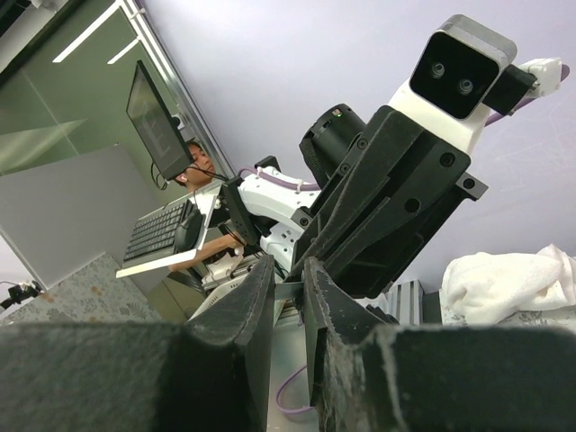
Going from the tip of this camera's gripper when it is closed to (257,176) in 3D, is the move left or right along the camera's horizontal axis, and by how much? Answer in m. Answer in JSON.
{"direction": "left", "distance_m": 0.047}

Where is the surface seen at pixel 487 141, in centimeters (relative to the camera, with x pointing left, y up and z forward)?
(-36.5, 14.6, 65.1)

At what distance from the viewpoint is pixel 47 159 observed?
275.8 cm

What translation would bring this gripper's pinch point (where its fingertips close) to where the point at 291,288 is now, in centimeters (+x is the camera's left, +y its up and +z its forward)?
(-0.1, -1.1, 0.4)

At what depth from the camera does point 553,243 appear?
682 mm

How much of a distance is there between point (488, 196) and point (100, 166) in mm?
2303

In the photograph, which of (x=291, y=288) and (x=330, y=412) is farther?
(x=291, y=288)

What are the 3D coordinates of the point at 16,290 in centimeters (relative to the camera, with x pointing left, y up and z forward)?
(141.9, -36.3, 179.9)

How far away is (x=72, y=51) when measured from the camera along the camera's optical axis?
2266 mm

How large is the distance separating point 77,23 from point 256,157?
7.024 feet

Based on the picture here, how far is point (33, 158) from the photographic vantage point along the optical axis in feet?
9.190

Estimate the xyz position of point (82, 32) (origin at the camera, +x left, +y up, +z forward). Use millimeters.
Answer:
(1311, 1176, 2186)

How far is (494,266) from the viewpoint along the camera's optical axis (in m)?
0.607

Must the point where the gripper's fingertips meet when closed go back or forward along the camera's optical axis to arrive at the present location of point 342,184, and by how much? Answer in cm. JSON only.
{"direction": "forward", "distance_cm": 6.6}

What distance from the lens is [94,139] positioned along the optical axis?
8.228 ft

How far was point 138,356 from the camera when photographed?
0.032 meters

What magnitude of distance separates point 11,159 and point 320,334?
3.590 m

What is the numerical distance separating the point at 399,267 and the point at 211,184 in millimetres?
687

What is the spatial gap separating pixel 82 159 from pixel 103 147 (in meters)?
0.333

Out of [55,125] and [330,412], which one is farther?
[55,125]

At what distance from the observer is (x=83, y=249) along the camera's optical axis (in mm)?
2004

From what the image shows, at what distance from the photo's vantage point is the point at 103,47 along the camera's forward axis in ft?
7.143

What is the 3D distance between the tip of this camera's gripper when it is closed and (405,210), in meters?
0.072

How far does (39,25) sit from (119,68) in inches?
23.61

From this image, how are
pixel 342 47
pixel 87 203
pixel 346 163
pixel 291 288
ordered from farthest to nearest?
1. pixel 87 203
2. pixel 342 47
3. pixel 346 163
4. pixel 291 288

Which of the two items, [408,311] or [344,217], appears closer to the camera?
[344,217]

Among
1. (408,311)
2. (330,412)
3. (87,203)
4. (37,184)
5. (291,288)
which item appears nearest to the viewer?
(330,412)
